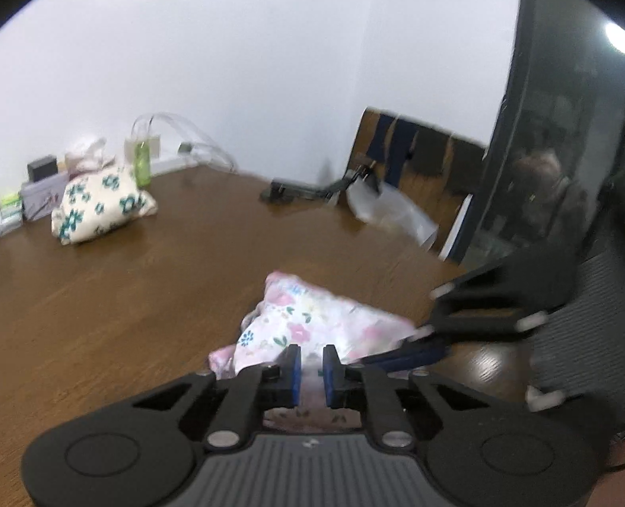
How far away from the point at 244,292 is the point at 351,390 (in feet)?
0.708

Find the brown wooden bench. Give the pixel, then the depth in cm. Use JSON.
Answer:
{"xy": [124, 297], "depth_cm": 25.6}

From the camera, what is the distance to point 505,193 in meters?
2.130

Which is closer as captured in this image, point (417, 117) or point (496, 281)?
point (496, 281)

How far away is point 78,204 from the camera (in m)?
0.305

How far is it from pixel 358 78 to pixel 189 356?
1219 mm

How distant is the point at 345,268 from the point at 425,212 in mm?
557

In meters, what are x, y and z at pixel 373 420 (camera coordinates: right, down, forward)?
(0.015, 0.040, 0.062)

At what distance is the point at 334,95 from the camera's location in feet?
3.344

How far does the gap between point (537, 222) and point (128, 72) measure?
279.6 cm

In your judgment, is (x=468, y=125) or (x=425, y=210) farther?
(x=468, y=125)

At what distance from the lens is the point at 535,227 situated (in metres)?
2.050

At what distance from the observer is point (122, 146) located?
511 millimetres

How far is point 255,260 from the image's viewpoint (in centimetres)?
34.8

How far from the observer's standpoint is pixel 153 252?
1.083 ft

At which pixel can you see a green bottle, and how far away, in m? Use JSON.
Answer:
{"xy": [142, 164], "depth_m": 0.500}

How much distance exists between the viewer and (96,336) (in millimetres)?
209

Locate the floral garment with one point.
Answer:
[312, 324]

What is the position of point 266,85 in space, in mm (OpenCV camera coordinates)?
(-130, -489, 759)

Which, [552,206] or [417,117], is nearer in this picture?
[417,117]
